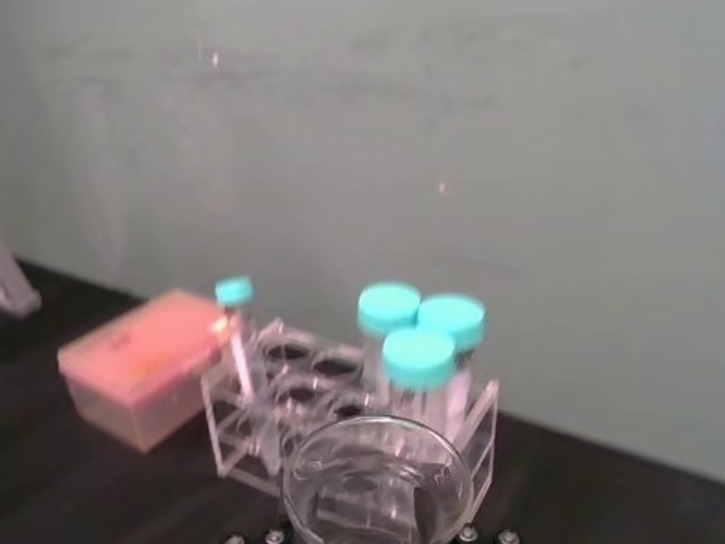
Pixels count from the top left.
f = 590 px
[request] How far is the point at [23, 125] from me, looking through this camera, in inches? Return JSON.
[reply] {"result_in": 26.5}
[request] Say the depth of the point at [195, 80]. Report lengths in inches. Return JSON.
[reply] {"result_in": 19.6}
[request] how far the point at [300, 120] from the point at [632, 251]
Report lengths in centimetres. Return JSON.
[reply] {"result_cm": 25.3}
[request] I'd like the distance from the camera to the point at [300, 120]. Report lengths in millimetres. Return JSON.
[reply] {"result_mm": 458}
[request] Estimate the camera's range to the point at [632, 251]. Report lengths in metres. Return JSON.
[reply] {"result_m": 0.367}
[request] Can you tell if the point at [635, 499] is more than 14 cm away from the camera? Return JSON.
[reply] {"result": true}
